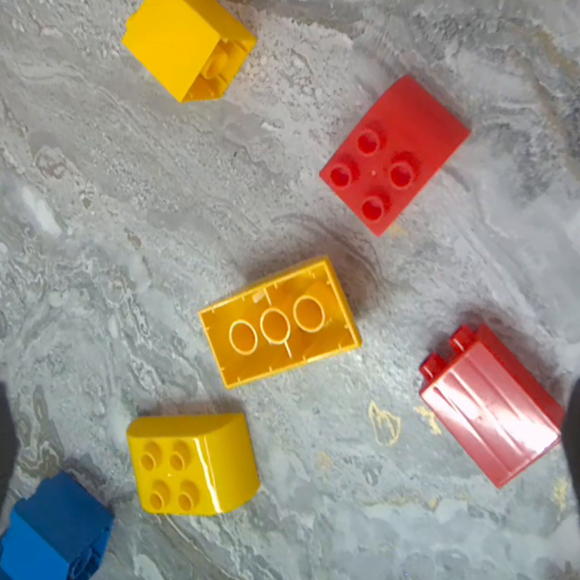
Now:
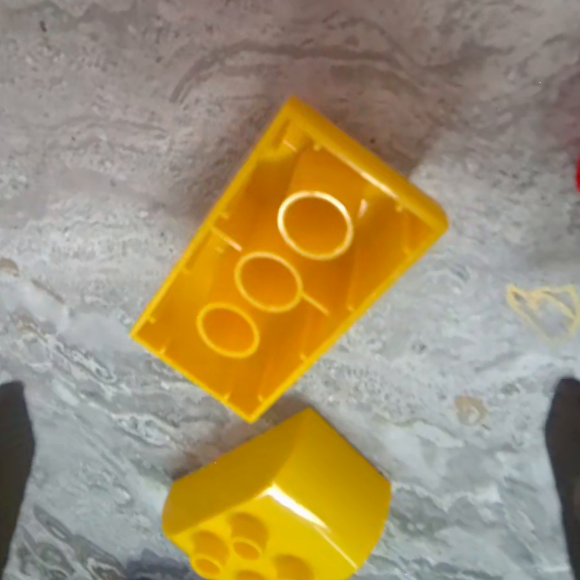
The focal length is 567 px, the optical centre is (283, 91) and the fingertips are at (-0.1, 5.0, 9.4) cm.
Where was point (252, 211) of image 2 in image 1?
[285, 291]
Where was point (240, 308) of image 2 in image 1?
[255, 330]
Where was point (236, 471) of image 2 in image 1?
[184, 424]
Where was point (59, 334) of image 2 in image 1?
[135, 292]
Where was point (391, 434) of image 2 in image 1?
[276, 454]
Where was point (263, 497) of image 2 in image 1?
[200, 439]
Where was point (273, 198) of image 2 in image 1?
[298, 291]
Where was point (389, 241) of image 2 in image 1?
[334, 338]
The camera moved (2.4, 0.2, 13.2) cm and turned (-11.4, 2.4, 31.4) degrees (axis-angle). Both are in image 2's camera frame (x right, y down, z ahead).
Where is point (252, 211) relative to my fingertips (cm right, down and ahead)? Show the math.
Same point in image 1: (285, 291)
Lens distortion: small, but non-square pixels can throw off triangulation
Estimated depth ≈ 10.3 cm
Right of the camera ≈ -0.6 cm
Down from the camera ≈ 2.0 cm
From the fingertips = (right, down, depth) - fingertips = (-0.6, 2.0, 10.3) - (-0.1, 5.0, 9.4) = (-0.5, -3.0, 0.9) cm
Between the fingers? no
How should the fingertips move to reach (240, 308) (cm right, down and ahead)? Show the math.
Same point in image 1: (255, 330)
Lens distortion: small, but non-square pixels can throw off triangulation
Estimated depth ≈ 11.0 cm
Right of the camera ≈ -0.8 cm
Down from the camera ≈ 3.9 cm
From the fingertips = (right, down, depth) - fingertips = (-0.8, 3.9, 11.0) - (-0.1, 5.0, 9.4) = (-0.7, -1.1, 1.6) cm
Between the fingers? no
